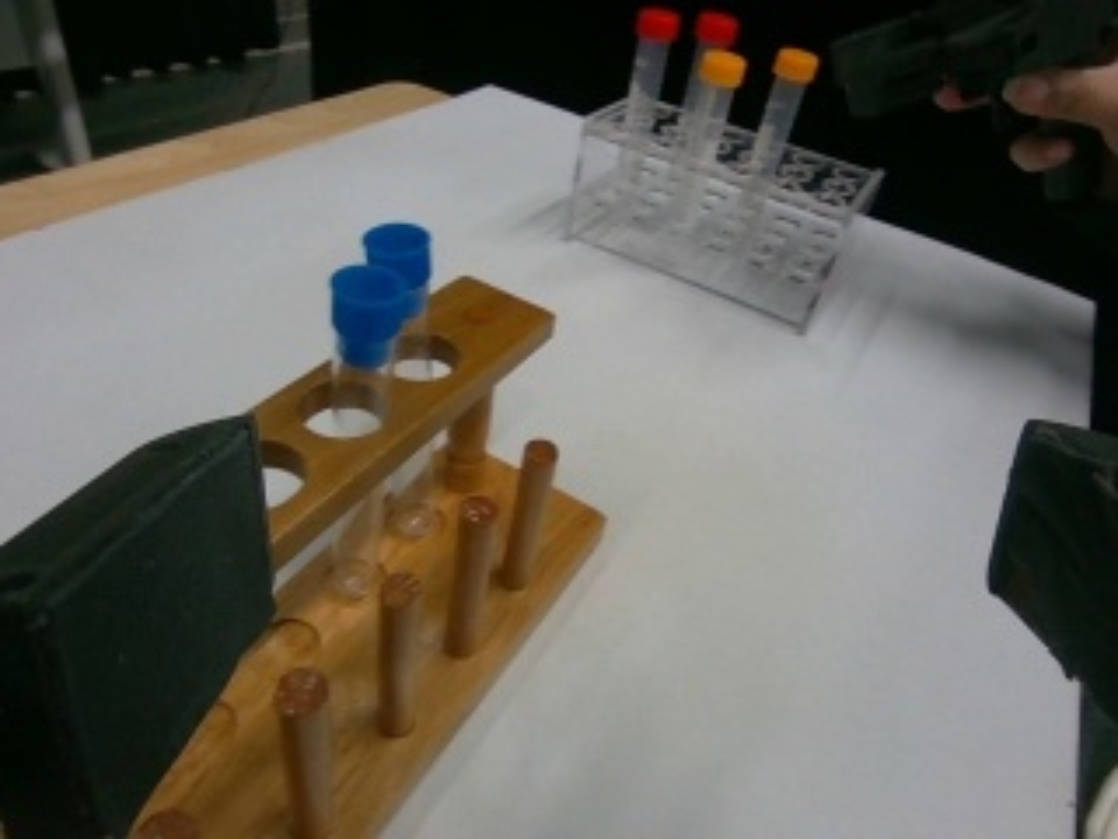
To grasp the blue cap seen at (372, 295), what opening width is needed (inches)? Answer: 0.6
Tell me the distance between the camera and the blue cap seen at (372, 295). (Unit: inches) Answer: 6.7
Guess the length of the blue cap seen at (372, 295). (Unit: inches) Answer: 0.9
